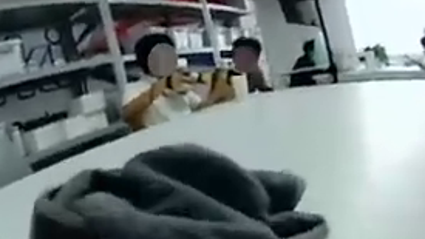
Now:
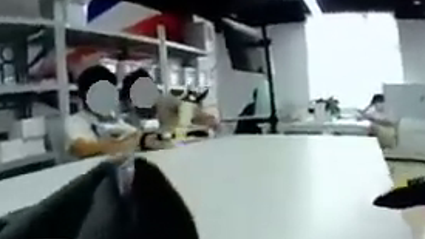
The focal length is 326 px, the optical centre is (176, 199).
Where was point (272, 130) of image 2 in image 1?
[334, 80]
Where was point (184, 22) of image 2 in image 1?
out of view
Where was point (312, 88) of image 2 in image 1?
[355, 38]
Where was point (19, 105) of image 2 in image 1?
[73, 83]
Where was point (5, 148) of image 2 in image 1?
[68, 126]
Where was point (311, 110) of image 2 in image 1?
[362, 58]
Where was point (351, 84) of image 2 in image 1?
[393, 30]
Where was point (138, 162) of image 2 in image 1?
moved
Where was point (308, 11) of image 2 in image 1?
out of view
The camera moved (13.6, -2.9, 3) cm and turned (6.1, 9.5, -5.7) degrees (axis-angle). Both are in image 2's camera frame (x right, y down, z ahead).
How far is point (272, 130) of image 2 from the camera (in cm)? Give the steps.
In image 1: (334, 80)
Lens distortion: too large to triangulate
Estimated depth ~ 211.1 cm
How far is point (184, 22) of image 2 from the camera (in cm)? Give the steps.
In image 1: out of view, so can't triangulate
Estimated depth ~ 493.4 cm
